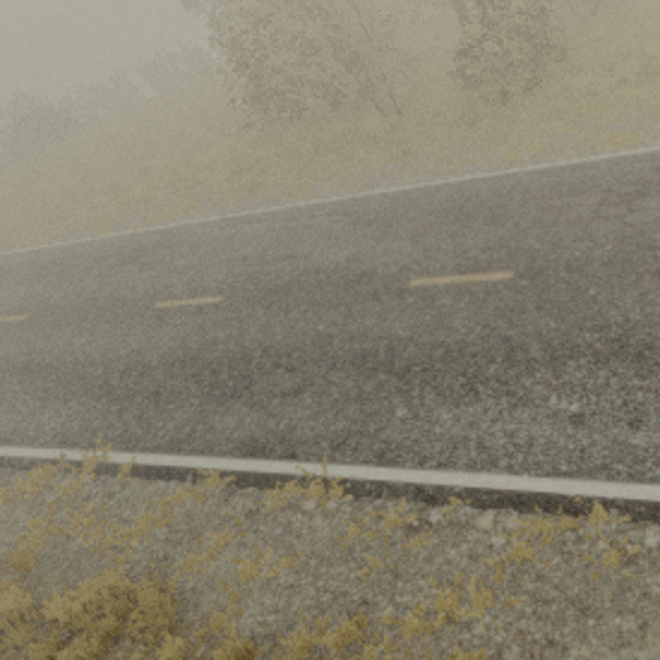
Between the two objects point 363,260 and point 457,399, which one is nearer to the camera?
point 457,399

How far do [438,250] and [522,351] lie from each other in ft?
11.0

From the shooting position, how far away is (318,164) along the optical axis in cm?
1930

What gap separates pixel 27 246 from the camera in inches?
907

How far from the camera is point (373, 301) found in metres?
12.3

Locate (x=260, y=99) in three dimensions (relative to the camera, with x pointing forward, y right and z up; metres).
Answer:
(21.16, -1.92, 6.56)

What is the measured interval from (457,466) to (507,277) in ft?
11.3

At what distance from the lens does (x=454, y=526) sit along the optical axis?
850 centimetres

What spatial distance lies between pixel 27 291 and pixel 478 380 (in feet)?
44.4

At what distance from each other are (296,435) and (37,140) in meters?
30.0

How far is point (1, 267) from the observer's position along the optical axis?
22.3 metres

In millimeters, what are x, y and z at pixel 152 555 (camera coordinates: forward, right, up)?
(10339, -2142, -2695)

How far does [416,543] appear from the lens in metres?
8.52

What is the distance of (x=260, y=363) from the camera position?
12323mm

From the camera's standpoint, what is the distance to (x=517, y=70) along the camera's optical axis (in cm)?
1703

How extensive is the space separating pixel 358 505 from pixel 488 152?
9.03 meters

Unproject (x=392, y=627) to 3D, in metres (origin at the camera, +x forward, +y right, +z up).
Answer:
(7.95, 0.65, -2.81)

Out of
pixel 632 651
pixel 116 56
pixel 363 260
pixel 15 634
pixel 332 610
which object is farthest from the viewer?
pixel 116 56

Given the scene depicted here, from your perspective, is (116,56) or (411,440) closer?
(411,440)

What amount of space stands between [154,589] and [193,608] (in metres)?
0.49

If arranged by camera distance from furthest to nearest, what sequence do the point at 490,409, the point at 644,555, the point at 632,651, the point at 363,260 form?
the point at 363,260 → the point at 490,409 → the point at 644,555 → the point at 632,651

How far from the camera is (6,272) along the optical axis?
71.3 feet
